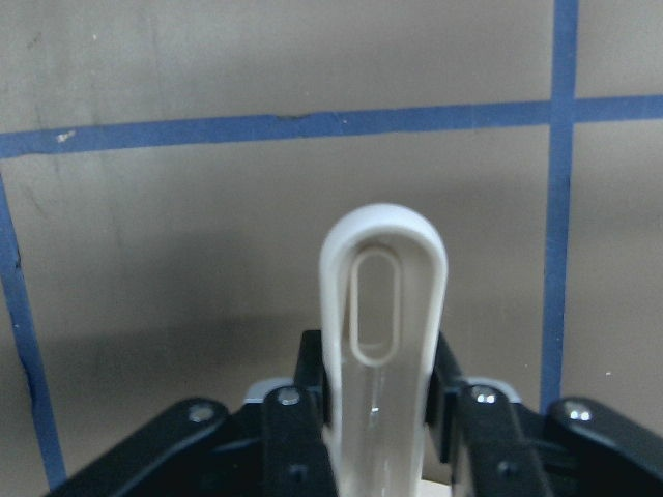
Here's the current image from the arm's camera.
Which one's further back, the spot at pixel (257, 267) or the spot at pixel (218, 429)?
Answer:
spot at pixel (257, 267)
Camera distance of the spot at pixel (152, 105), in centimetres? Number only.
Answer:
18.8
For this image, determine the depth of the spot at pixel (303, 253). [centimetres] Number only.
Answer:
20.0
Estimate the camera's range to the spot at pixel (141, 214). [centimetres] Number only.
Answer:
19.6
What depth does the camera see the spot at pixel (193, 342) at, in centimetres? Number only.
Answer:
20.7
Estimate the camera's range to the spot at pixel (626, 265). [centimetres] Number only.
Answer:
20.4
